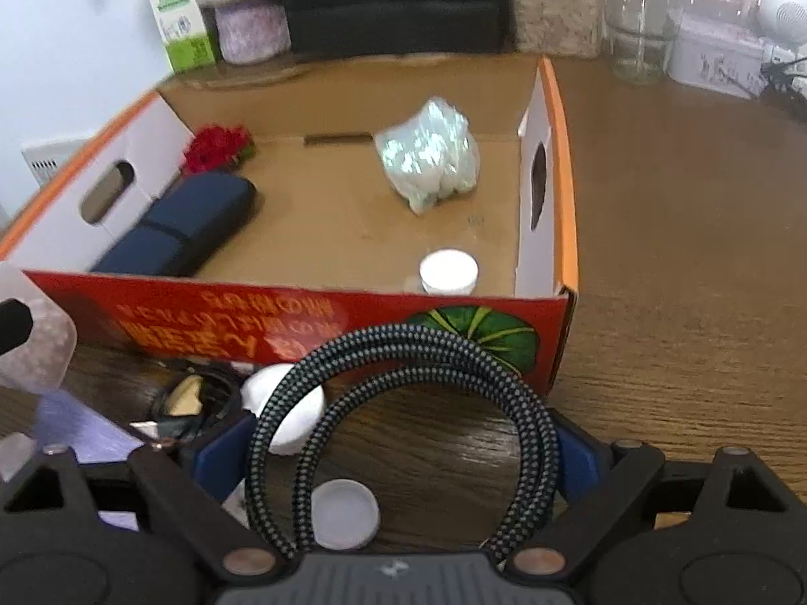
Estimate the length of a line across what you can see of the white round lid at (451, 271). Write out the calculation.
True span ≈ 3.2 cm
Edge pixels: (418, 270), (479, 273)
Span in the image = √((479 − 418)² + (273 − 270)²) = 61 px
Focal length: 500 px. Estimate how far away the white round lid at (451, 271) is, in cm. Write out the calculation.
Depth = focal length × true span / span in the image = 500 × 3.2 / 61 = 26.2 cm
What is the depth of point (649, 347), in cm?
22.8
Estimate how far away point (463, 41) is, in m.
0.49
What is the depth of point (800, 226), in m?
0.27
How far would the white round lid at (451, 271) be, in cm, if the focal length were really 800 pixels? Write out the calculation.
Depth = focal length × true span / span in the image = 800 × 3.2 / 61 = 42.0 cm
